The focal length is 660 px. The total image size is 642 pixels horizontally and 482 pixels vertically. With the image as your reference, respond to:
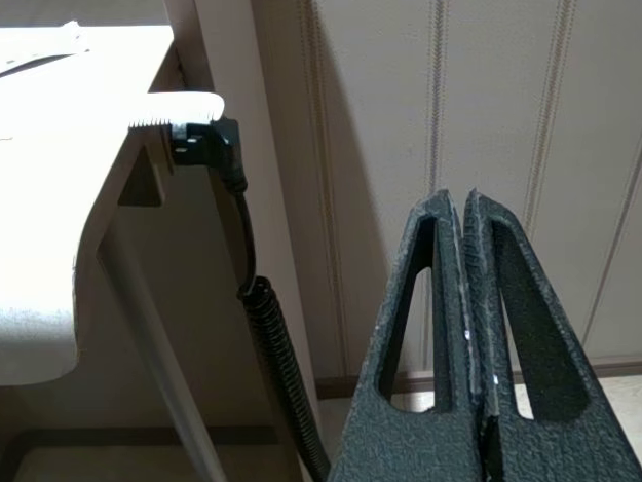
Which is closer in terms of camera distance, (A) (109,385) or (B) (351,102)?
(B) (351,102)

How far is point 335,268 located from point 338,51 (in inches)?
12.41

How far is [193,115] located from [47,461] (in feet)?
2.710

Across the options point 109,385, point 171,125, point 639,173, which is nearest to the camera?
point 171,125

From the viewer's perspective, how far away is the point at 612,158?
2.315ft

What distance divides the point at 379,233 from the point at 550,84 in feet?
0.896

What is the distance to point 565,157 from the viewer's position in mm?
709

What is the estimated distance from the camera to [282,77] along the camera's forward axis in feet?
2.136

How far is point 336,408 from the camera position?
1.055 metres

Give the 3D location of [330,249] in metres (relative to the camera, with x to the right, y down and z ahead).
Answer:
(0.013, 0.009, 0.834)

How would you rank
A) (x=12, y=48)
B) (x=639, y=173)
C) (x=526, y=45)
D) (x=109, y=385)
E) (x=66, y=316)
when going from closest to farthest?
(x=66, y=316)
(x=12, y=48)
(x=526, y=45)
(x=639, y=173)
(x=109, y=385)

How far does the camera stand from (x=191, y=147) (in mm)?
355

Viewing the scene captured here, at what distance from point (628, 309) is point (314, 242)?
461 millimetres

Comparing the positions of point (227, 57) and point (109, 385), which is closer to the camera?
point (227, 57)

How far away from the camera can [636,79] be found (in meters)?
0.631

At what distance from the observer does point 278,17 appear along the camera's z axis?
23.83 inches

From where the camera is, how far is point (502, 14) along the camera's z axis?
0.590m

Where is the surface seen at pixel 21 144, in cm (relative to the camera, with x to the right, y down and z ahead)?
(-14.3, -4.7, 33.8)

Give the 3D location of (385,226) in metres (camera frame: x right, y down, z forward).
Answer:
(0.079, -0.018, 0.802)

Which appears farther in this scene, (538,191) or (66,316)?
(538,191)

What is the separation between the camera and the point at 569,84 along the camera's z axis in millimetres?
641

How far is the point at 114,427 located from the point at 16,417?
0.425 ft

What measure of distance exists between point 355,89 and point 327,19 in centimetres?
8.1
